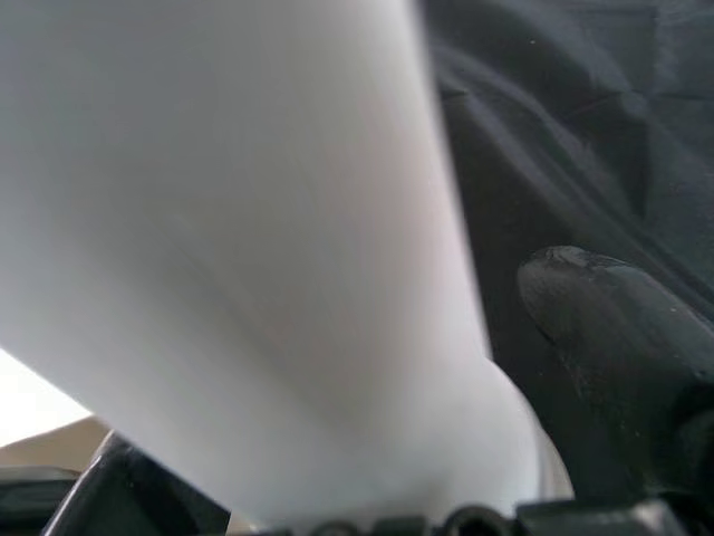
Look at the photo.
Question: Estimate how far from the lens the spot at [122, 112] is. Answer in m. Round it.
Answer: It's 0.08 m away.

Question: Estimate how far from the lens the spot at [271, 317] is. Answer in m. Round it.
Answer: It's 0.08 m away.

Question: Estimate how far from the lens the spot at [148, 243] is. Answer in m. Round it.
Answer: It's 0.09 m away.

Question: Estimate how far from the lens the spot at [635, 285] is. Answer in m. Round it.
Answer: It's 0.07 m away.

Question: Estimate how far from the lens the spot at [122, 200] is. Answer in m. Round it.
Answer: It's 0.08 m away.

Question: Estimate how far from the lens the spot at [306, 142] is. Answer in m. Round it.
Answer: It's 0.08 m away.

